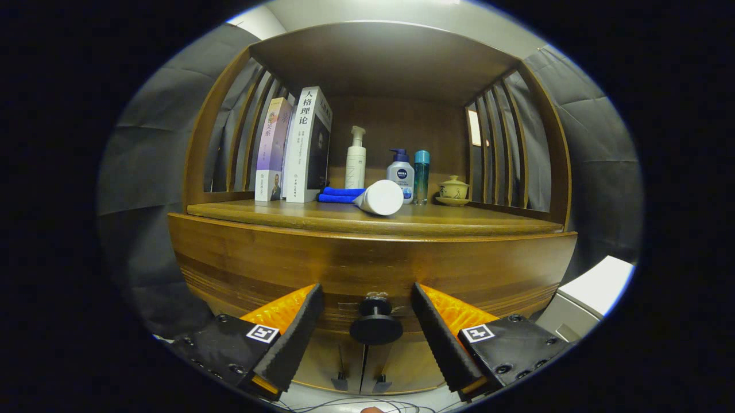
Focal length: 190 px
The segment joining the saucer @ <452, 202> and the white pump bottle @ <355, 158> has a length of 25.0 cm.
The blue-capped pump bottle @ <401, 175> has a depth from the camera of 39.3 cm.
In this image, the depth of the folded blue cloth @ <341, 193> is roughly 34.3 cm.
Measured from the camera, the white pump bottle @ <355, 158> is 38.9 cm away.
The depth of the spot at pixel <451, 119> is 47.9 cm.
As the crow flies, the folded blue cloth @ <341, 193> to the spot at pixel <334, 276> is 22.7 cm.
